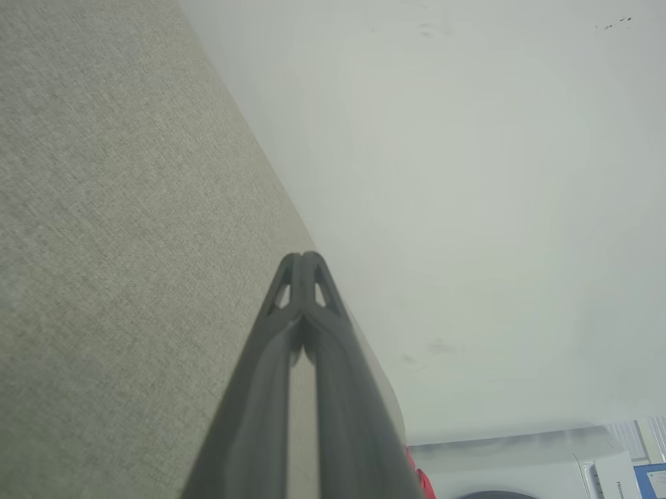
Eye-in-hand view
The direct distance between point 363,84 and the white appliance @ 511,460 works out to 117.0 cm.
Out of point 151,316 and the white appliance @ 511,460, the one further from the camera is the white appliance @ 511,460.
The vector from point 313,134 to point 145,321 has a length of 48.4 cm.
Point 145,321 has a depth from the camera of 18.1 cm.
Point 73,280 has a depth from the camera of 15.1 cm.
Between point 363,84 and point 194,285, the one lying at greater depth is point 363,84.
